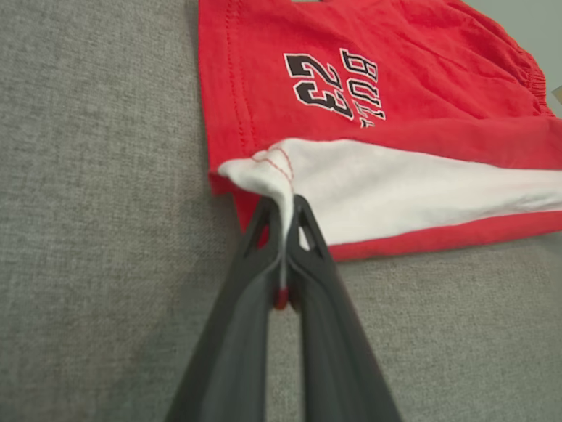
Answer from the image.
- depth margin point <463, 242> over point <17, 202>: 94 millimetres.
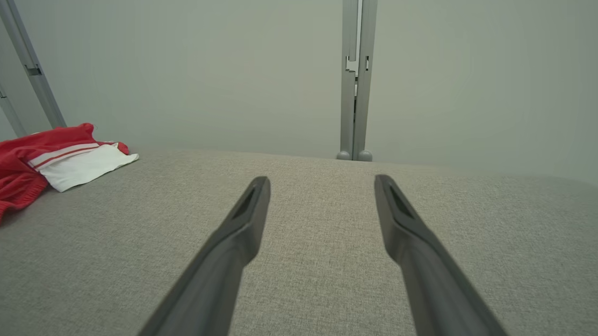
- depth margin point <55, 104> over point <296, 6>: 249 millimetres.
